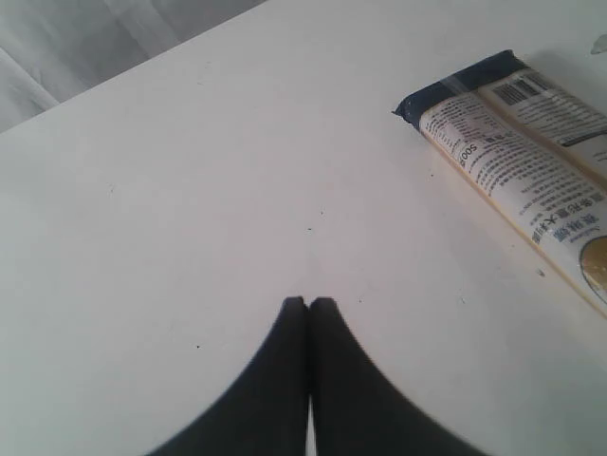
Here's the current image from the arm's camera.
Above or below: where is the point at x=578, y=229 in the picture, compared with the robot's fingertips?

above

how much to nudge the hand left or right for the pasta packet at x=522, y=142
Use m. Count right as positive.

0.12

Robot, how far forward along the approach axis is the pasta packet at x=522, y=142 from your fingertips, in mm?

159

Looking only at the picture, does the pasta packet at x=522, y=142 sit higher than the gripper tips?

yes

